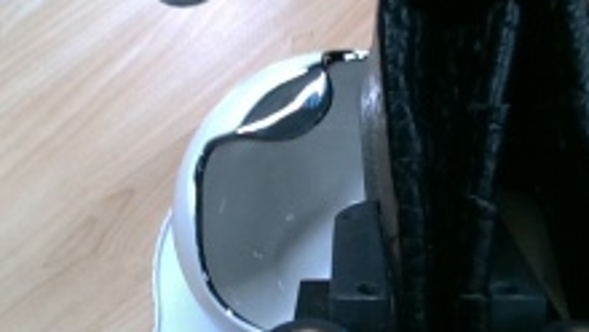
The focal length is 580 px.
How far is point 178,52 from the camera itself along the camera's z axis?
1.284 feet

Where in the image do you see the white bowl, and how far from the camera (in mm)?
(274, 210), 286 mm

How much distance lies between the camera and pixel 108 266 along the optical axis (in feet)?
1.027

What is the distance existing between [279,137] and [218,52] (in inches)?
7.74

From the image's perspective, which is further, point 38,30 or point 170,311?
point 38,30

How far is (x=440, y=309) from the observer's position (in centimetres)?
7.8

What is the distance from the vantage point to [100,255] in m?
0.317

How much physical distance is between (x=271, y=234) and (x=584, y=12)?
21.9cm

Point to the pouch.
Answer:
(480, 70)

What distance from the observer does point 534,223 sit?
0.309ft

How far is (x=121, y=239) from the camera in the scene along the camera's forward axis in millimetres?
322

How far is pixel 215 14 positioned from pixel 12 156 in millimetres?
156

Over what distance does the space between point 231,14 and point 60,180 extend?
156 mm

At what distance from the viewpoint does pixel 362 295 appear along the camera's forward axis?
7.7 centimetres

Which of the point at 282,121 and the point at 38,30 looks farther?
the point at 38,30

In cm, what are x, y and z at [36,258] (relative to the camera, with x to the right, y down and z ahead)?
(-13.6, 5.0, 31.9)

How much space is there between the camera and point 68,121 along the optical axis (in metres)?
0.366

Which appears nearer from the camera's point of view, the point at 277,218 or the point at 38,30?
the point at 277,218

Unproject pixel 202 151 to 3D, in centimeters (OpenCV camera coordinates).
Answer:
(-3.2, -0.5, 21.5)
